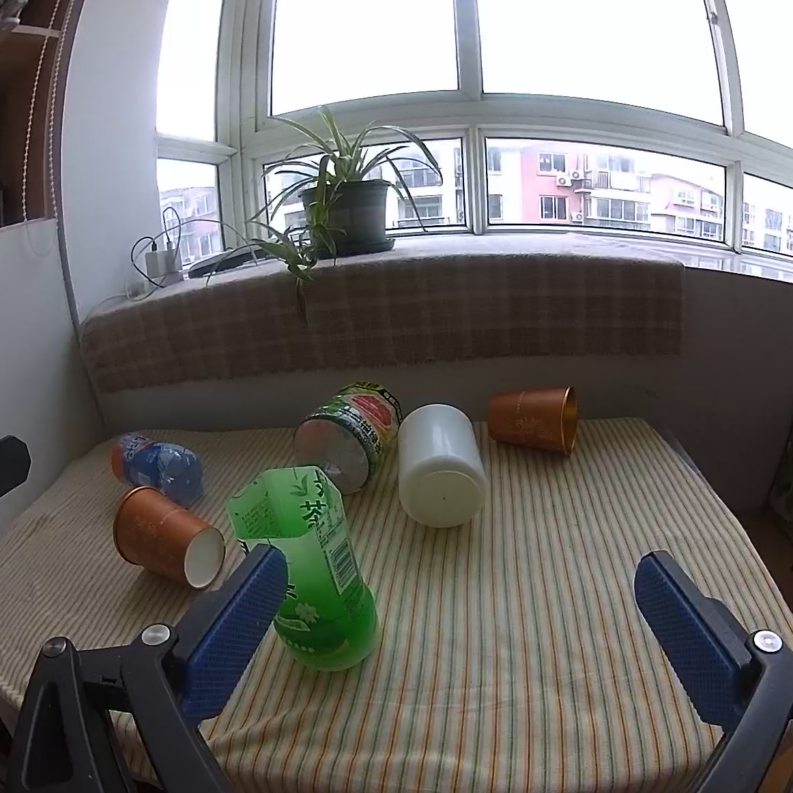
Which way should a wrist camera swing, right or left, to re-center its view from the white jar at [440, 473] to the green bottle at [310, 583]? Answer: Left.
Suppose the green bottle at [310, 583] is rotated so it points at the white jar at [440, 473]. Does it then point right or left in the camera's view? Answer: Right.
If depth is the z coordinate along the optical axis, pointing away from the lens, is the depth of the can at [348, 439] lower than that of the green bottle at [310, 583]? Answer: No.
